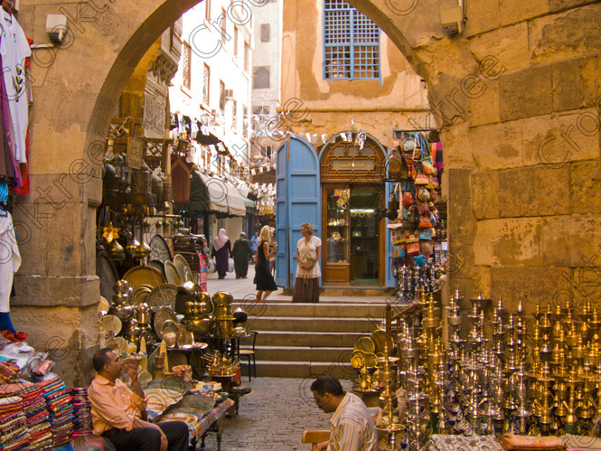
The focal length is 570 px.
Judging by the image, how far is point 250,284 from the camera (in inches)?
562

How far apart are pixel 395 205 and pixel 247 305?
2866mm

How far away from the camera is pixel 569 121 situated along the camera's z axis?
386cm

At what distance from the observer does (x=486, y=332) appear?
420cm

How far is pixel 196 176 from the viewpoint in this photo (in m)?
12.8

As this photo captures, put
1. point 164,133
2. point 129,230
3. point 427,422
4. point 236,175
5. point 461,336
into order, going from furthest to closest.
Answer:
point 236,175, point 164,133, point 129,230, point 461,336, point 427,422

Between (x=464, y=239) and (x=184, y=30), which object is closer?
(x=464, y=239)

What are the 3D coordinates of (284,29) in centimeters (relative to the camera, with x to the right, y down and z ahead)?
(-34, -415, 1204)

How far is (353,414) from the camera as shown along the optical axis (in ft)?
11.0

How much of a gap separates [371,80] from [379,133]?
1114 millimetres

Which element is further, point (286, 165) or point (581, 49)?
point (286, 165)

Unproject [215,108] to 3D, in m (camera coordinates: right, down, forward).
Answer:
(-2.82, -3.90, 18.92)

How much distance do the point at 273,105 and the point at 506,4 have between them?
97.8 ft

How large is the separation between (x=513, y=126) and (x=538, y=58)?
1.63ft

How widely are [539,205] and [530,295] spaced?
0.64 m

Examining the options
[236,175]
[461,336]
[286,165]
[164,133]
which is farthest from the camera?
[236,175]

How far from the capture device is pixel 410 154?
7.95 meters

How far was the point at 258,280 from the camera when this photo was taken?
9430 mm

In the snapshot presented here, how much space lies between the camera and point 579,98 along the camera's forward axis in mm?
3826

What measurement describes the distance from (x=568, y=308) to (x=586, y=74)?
1.57 meters

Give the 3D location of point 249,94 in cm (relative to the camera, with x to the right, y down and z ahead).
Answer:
(-246, -638, 2773)

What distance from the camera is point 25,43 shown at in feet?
15.1
